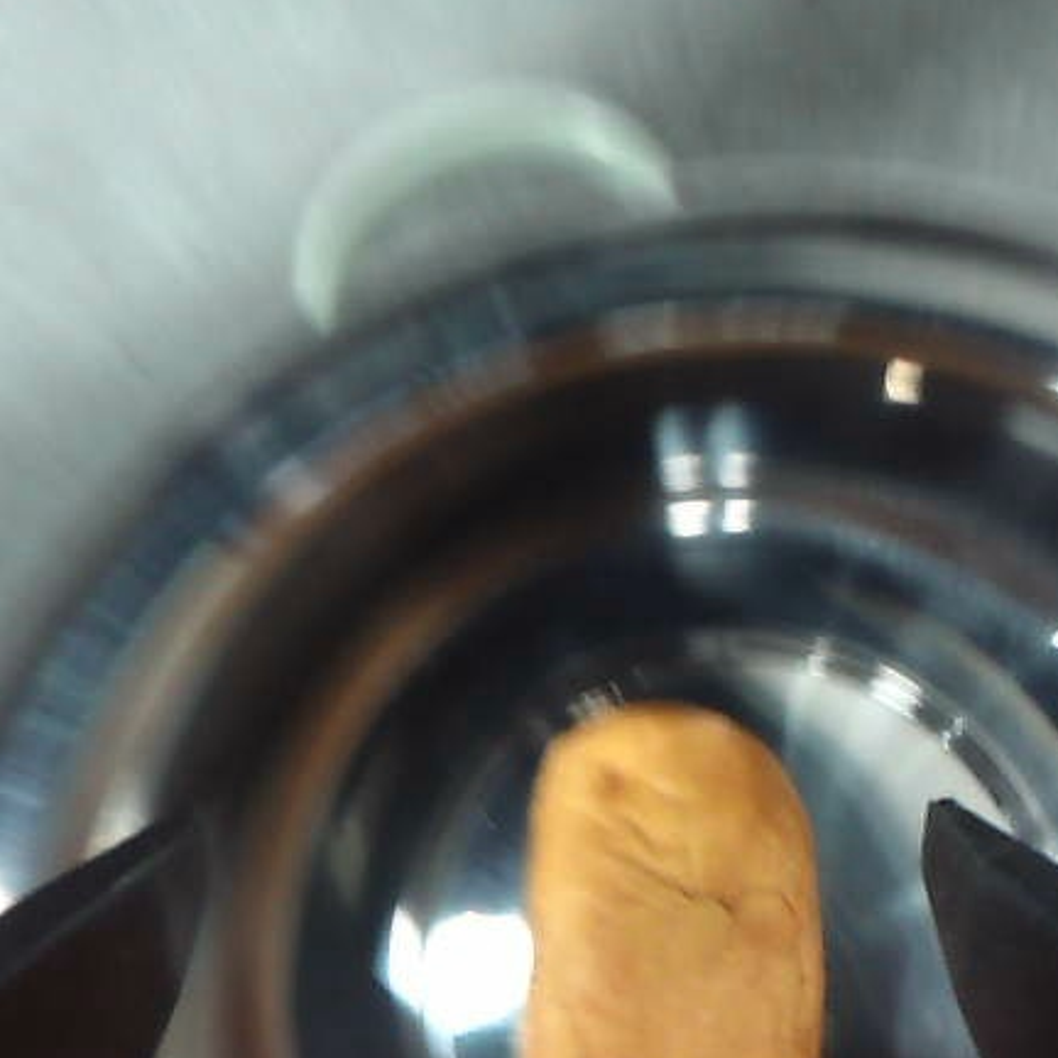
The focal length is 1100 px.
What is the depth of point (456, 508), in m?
0.205
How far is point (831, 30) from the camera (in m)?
0.330
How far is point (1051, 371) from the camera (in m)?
0.164
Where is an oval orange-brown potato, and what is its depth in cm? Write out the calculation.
Position in the image: (674, 1017)
Edge pixels: (535, 934), (819, 934)
Apparent size = 819 - 535 = 284 px
Real size ≈ 4.5 cm
Depth = focal length * real size / apparent size = 1100 * 4.5 / 284 = 17.4 cm
